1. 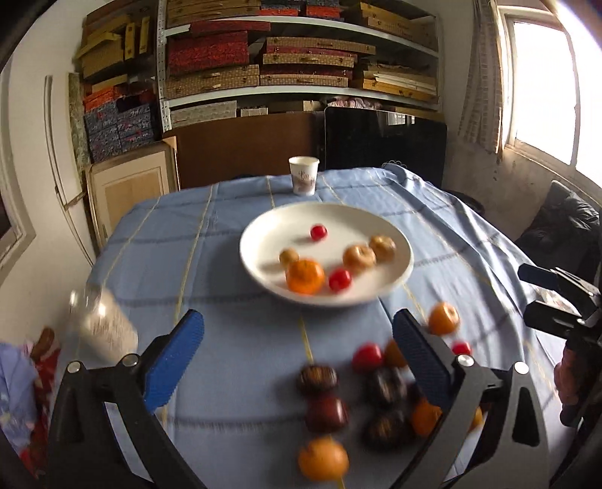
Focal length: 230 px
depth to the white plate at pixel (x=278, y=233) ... 398 mm
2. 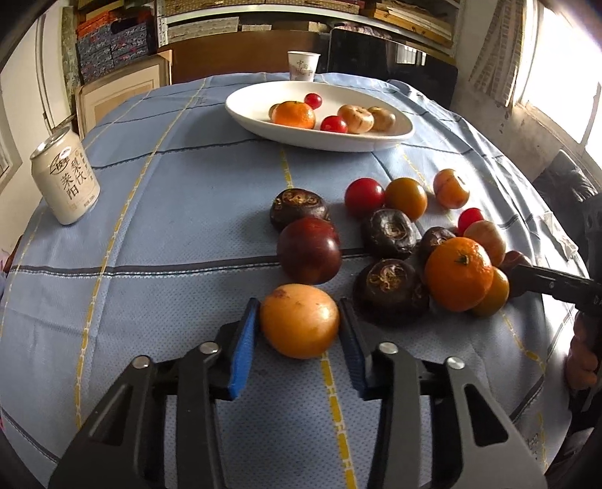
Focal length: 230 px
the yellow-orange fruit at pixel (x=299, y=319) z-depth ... 98 mm
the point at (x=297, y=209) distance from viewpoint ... 155 mm
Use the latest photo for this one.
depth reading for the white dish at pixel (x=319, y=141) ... 205 mm
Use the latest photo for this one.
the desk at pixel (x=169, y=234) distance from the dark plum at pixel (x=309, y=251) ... 113 mm
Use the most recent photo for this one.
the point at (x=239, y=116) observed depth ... 212 mm
